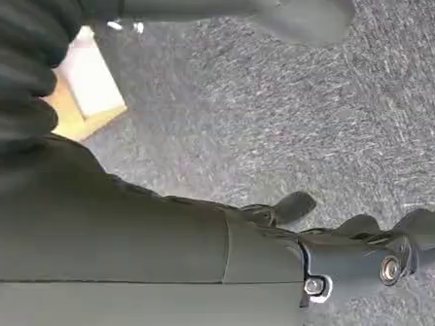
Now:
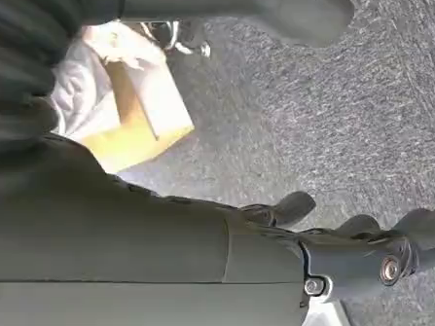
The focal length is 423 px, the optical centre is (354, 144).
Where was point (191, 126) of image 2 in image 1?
[123, 107]
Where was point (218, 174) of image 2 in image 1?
[154, 156]
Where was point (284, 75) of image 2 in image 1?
[222, 54]
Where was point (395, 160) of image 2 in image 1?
[333, 139]
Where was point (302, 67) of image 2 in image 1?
[240, 47]
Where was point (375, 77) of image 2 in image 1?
[313, 58]
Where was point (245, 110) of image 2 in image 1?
[182, 90]
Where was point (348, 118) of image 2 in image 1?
[287, 98]
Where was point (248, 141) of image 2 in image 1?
[185, 122]
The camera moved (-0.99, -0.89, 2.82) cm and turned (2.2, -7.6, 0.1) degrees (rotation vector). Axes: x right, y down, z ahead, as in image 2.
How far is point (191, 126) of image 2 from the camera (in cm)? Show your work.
Same point in image 1: (123, 107)
Lens distortion: small
With the camera's turn undone = (123, 107) rotated by (-2.2, 7.6, -0.1) degrees = (192, 125)
Shift in x = 192 − 191 = 1 px, too small to triangulate
Estimated depth ≈ 155.4 cm
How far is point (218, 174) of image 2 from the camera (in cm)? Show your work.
Same point in image 1: (154, 156)
Lens distortion: small
With the camera's turn undone = (154, 156) rotated by (-2.2, 7.6, -0.1) degrees = (219, 172)
Shift in y = 172 − 174 = -2 px, too small to triangulate
Estimated depth ≈ 152.6 cm
